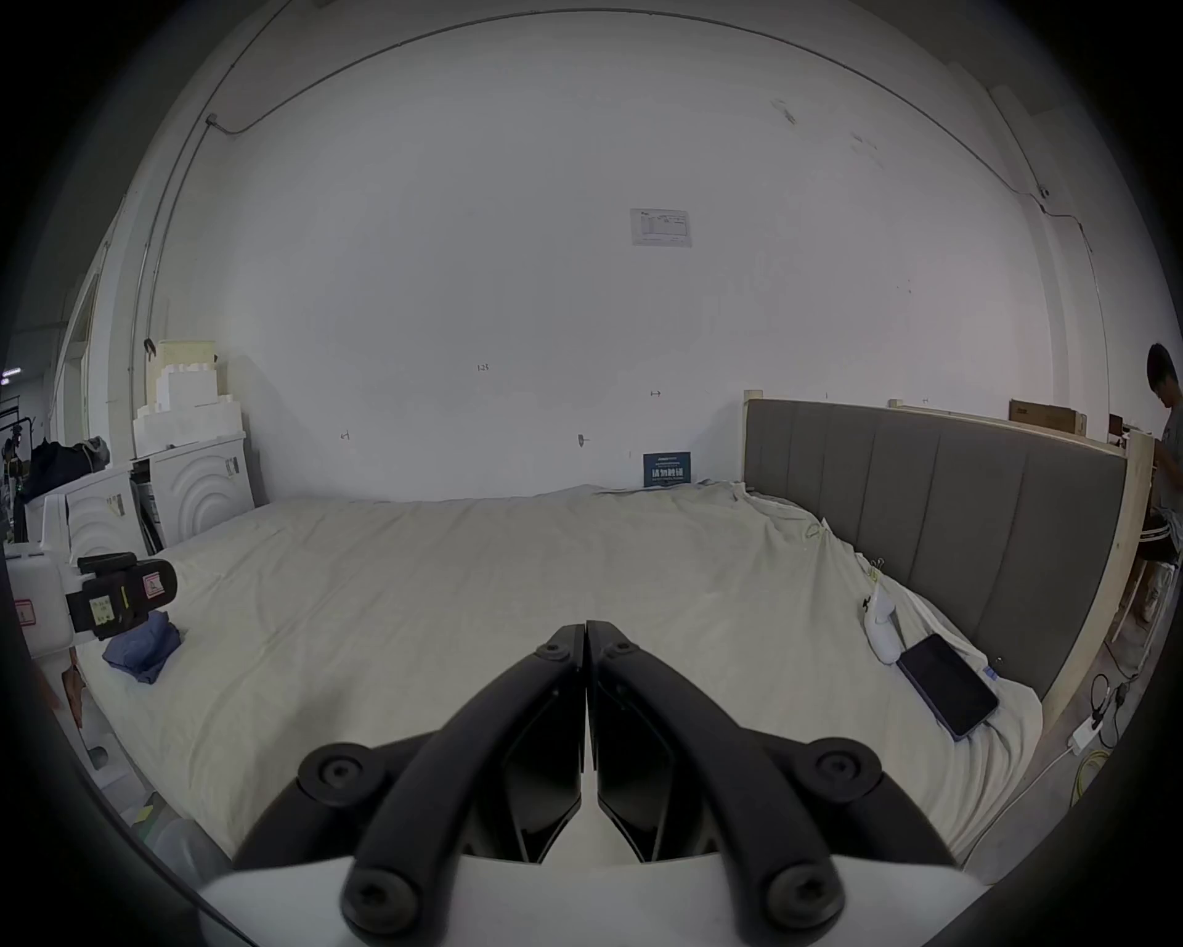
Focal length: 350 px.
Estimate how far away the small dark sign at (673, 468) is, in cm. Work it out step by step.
True span ≈ 17.2 cm
Opposite edges: (644, 470), (690, 468)
Apparent span = √((690 − 644)² + (470 − 468)²) = 46 px
Depth = focal length × true span / apparent span = 350 × 17.2 / 46 = 130.9 cm
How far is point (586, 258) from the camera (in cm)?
109.3
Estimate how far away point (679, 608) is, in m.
0.50
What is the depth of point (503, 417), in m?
1.21
